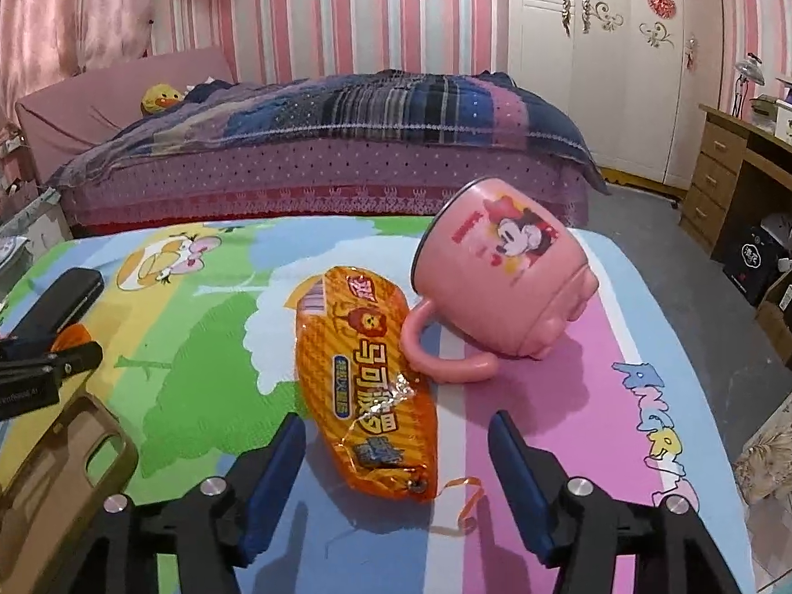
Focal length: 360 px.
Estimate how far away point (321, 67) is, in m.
2.28
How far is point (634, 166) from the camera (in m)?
1.83
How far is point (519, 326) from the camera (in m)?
0.15
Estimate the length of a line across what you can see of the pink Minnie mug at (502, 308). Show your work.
Real size ≈ 7.8 cm
Edge pixels: (422, 239), (549, 349)
Apparent size = √((549 − 422)² + (349 − 239)²) = 168 px
